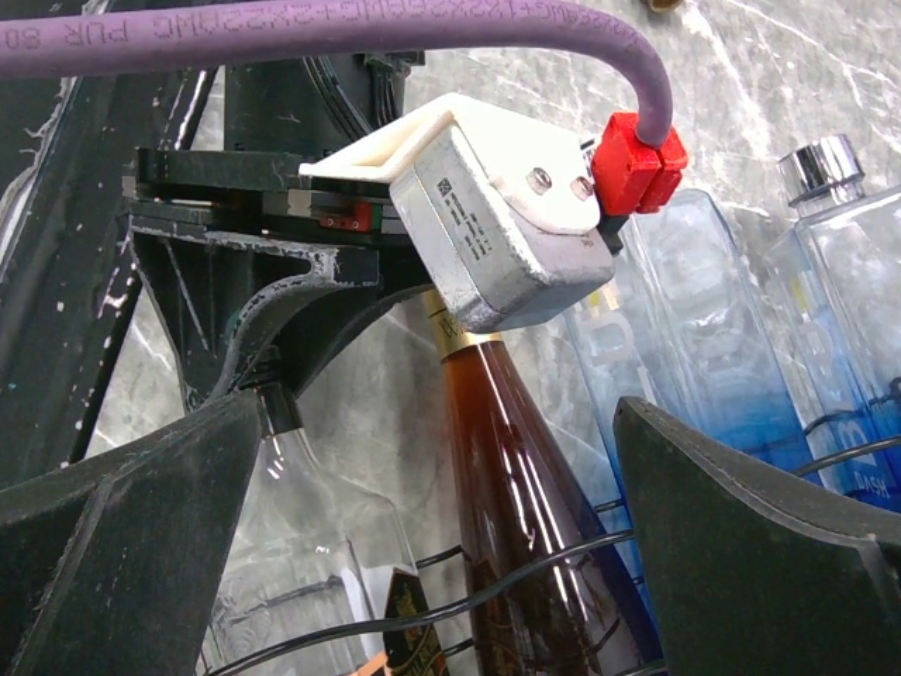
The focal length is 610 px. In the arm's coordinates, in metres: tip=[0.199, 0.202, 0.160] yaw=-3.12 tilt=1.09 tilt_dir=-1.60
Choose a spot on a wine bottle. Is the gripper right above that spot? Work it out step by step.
Wine bottle: at (562, 626)
Going straight down, the gripper lands at: (414, 442)
Error right in the image ≈ 0.053 m
Error up in the image ≈ -0.070 m
Image right, in the arm's axes = (cos(yaw), sin(yaw)) = (cos(-3.12), sin(-3.12)) = (-1.000, -0.022)
Image up, in the arm's axes = (-sin(yaw), cos(yaw)) = (0.022, -1.000)
Move = error right × image right + error up × image up = 0.053 × (-1.000, -0.022) + (-0.070) × (0.022, -1.000) = (-0.055, 0.069) m
Goal = tip + move = (0.199, 0.202) + (-0.055, 0.069) = (0.144, 0.271) m
Distance to move = √((-0.055)² + 0.069²) = 0.088 m
Lined up (within 0.02 m)? 0.088 ≥ 0.02, so no
